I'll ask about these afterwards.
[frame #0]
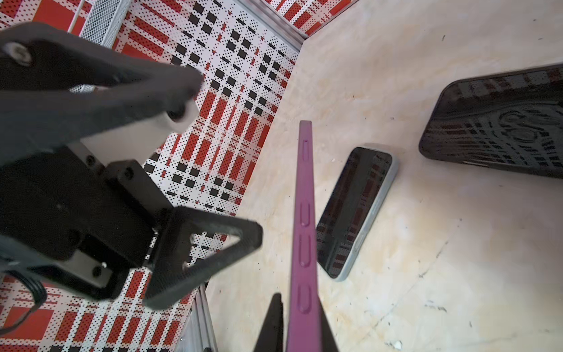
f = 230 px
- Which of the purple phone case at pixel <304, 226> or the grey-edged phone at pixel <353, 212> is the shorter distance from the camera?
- The purple phone case sits closer.
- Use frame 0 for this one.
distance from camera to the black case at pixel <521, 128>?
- Depth: 15.7 cm.
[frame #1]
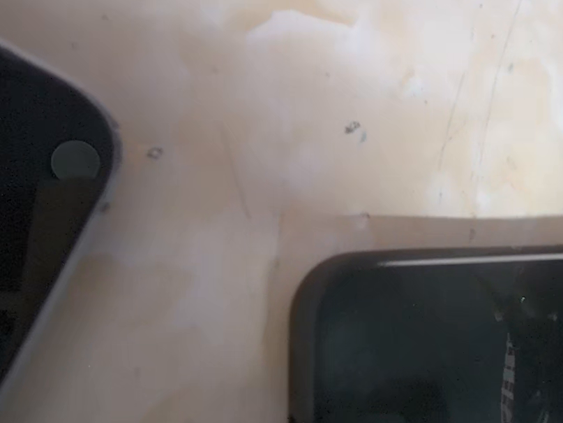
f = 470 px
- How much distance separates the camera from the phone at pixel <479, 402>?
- I'd estimate 10.3 cm.
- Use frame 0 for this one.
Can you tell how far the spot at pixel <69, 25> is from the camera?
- Depth: 48.6 cm.
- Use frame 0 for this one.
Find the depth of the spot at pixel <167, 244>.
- About 16.4 cm from the camera.
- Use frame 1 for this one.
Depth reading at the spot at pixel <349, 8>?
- Close to 11.3 cm.
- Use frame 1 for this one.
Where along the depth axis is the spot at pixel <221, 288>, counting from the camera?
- That's 10.2 cm.
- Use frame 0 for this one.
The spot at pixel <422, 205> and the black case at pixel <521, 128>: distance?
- Around 8.6 cm, point to point.
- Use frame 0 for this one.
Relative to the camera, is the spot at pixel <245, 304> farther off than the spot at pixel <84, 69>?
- Yes.
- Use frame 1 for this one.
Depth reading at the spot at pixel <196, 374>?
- Approximately 10.0 cm.
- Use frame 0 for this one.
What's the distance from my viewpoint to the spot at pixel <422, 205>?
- I'd estimate 20.6 cm.
